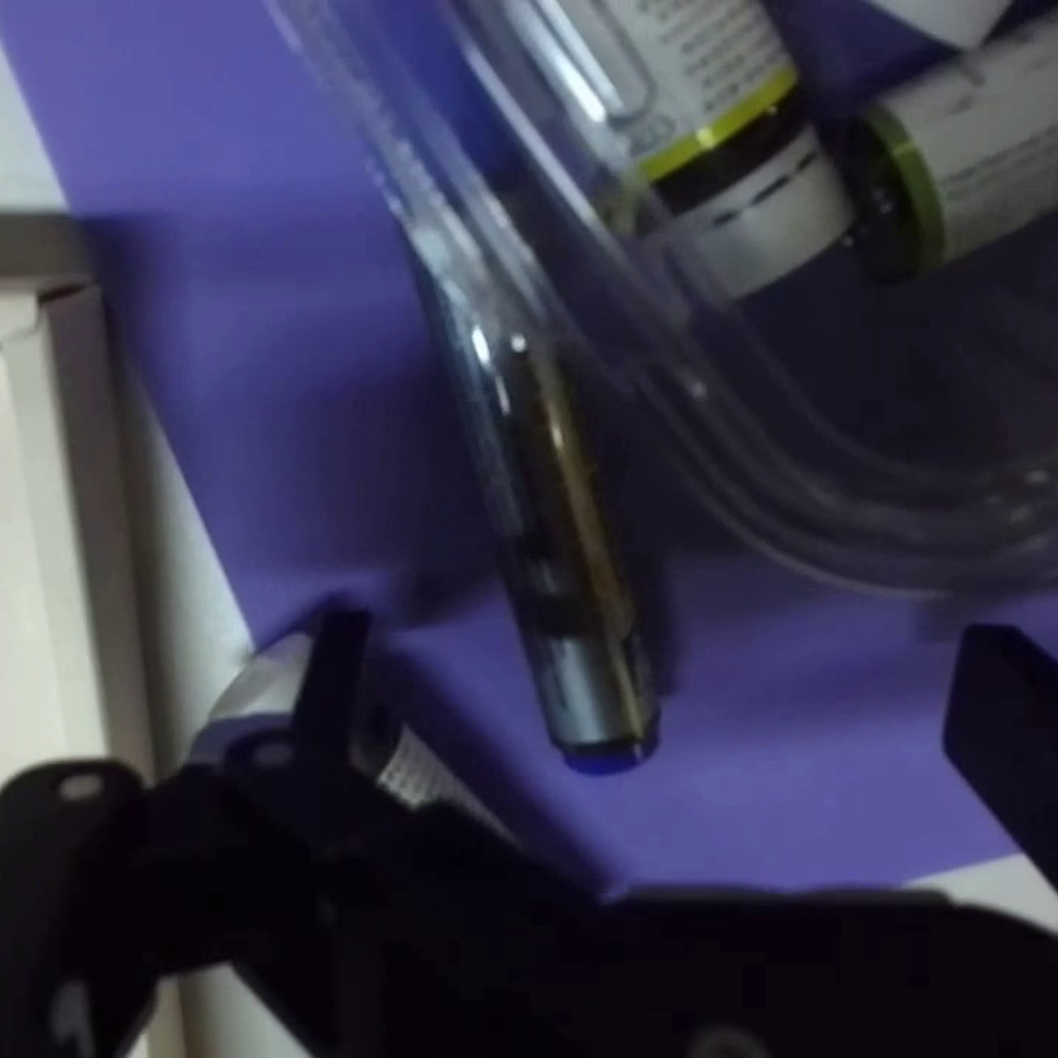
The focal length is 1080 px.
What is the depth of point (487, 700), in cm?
18.6
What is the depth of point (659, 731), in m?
0.189
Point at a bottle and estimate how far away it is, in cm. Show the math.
Position in the image: (672, 71)
Edges: (622, 152), (791, 58)
Apparent span = sqrt((791 - 622)**2 + (152 - 58)**2) = 193 px
True span ~ 2.3 cm
Depth = focal length * true span / apparent span = 1080 * 2.3 / 193 = 12.9 cm
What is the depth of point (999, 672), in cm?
14.6
